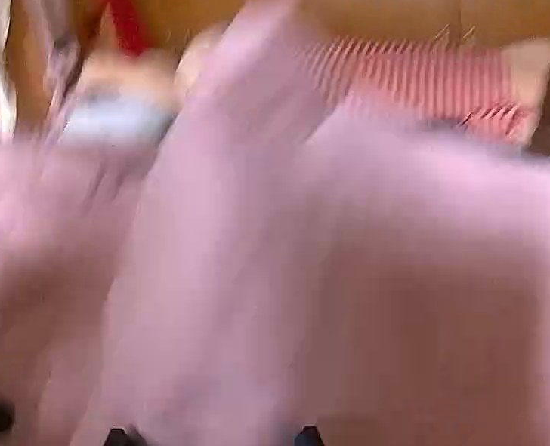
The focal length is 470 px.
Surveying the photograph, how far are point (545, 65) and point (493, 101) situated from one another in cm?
13.8

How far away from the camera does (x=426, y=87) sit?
0.876m

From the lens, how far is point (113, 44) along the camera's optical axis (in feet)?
3.831

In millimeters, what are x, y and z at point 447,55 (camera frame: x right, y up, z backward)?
(361, 362, -884)

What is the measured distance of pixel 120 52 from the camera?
1175mm

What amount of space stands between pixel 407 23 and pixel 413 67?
0.241m

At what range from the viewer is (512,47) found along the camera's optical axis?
0.834 m

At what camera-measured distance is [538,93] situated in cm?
74.5

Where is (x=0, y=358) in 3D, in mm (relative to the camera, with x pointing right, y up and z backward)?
(-163, -75, -233)

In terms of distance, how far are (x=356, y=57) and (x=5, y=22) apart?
0.750 metres

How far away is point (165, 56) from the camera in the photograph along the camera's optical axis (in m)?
1.200

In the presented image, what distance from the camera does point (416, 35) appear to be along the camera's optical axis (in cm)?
105.5

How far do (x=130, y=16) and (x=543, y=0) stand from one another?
41.69 inches

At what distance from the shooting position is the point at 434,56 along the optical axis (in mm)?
891

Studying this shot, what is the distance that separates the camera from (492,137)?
809 millimetres

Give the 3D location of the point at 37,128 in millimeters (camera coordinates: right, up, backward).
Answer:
(-530, 240, -959)
